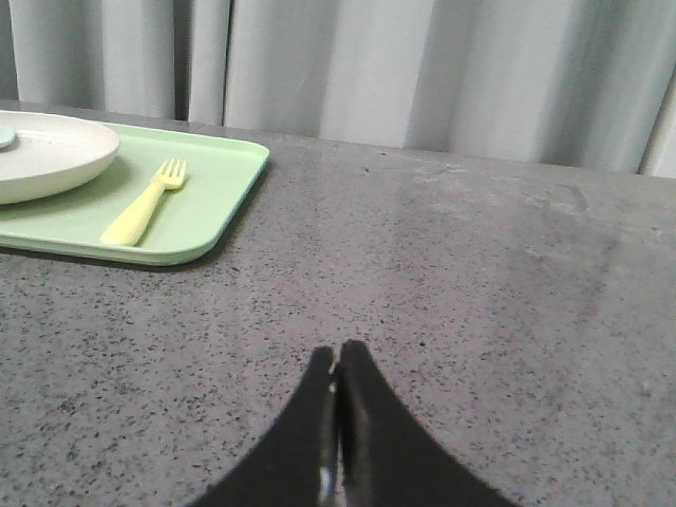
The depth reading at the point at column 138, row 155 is 0.503 m.
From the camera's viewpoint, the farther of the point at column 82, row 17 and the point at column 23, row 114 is the point at column 82, row 17.
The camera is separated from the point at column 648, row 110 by 0.607 m.
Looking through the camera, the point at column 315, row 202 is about 0.445 m away.
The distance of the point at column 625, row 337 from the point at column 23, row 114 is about 0.543 m.
